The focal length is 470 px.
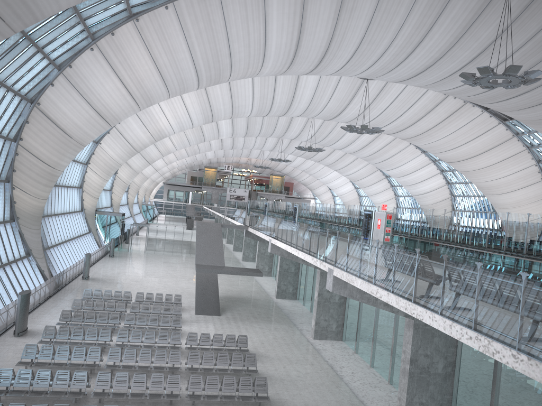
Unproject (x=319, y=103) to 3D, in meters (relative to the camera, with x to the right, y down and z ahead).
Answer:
(4.91, -10.11, 47.57)

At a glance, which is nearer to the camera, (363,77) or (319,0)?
(319,0)

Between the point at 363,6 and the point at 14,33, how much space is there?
61.0 ft

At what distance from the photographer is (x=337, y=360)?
21330 millimetres

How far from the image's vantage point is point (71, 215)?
40.9 metres

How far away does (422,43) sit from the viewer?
95.5ft

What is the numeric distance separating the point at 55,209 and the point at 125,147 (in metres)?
10.9

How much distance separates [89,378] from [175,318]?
7244 millimetres

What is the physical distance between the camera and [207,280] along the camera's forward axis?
30.4m

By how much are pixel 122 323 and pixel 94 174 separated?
24.9 metres

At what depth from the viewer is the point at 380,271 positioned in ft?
35.2

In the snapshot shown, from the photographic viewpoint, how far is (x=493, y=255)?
14137 mm

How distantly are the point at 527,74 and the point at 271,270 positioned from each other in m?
27.7

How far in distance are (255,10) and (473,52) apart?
14.4m

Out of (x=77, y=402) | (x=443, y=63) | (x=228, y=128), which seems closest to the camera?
(x=77, y=402)

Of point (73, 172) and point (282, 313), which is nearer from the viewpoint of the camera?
point (282, 313)

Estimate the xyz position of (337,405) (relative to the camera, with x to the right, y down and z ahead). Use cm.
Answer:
(228, 695, 1611)

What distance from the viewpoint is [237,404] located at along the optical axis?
15.3 metres

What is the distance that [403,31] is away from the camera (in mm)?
28063

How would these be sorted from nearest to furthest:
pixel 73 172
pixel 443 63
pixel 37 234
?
pixel 37 234 < pixel 443 63 < pixel 73 172

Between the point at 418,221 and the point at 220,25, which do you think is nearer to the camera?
the point at 418,221

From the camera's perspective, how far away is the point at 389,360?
19.2 m

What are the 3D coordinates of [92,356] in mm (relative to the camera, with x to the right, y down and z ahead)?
(-6579, 5663, 17287)
